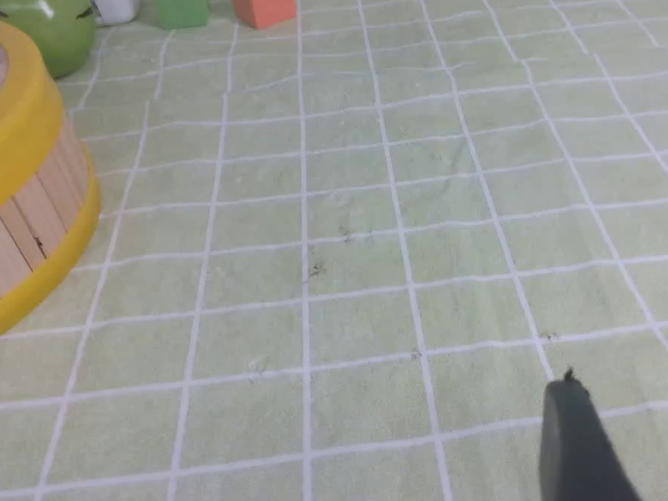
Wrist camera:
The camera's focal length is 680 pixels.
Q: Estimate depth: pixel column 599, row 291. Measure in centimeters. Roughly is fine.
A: 29
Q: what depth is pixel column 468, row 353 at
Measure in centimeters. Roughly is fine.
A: 27
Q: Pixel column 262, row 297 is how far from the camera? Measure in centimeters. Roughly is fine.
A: 31
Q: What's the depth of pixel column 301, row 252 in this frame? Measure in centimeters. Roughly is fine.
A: 33
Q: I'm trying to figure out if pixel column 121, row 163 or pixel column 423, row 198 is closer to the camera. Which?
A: pixel column 423, row 198
